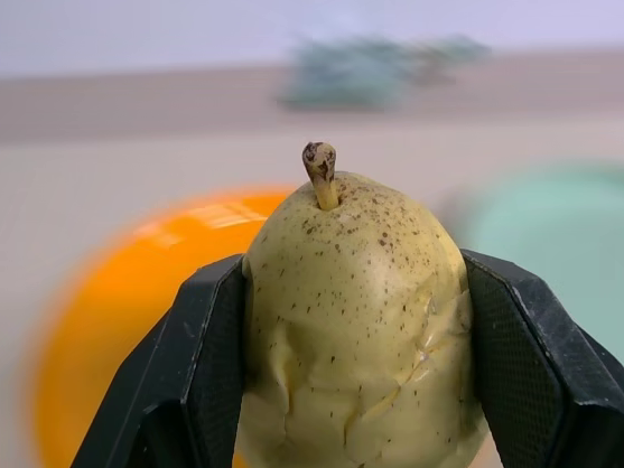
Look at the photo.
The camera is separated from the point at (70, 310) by 0.210 meters.
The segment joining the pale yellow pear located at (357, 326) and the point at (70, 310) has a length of 0.184 meters.
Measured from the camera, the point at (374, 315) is 0.075 meters away.
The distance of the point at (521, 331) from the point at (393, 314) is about 0.020 meters.
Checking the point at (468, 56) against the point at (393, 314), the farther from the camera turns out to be the point at (468, 56).
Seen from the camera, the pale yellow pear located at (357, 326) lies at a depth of 0.075 meters.
